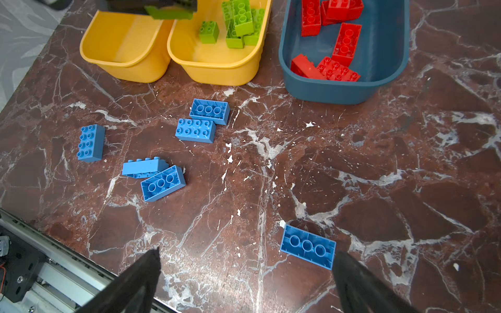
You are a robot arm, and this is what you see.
From the camera's view, is it untrue that the lime green lego at x=209, y=28 is not to the right of the blue lego at x=306, y=246? No.
If fog creeps into the image from the bottom edge, which of the blue lego at x=306, y=246 or the studs-up brick at x=91, y=144 is swallowed first? The blue lego.
If the gripper traveled in a straight line from the camera to each object, which trip would be longer, the blue lego at x=306, y=246 or the lime green lego at x=209, y=28? The lime green lego.
Working leftmost-first in the camera view, which should be grasped before the other, the studs-up brick at x=91, y=144 or the lime green lego at x=209, y=28? The studs-up brick.
If I tell you to grab whichever is farther right in the image, which do you take, the blue lego at x=306, y=246 or the studs-up brick at x=91, y=144? The blue lego.
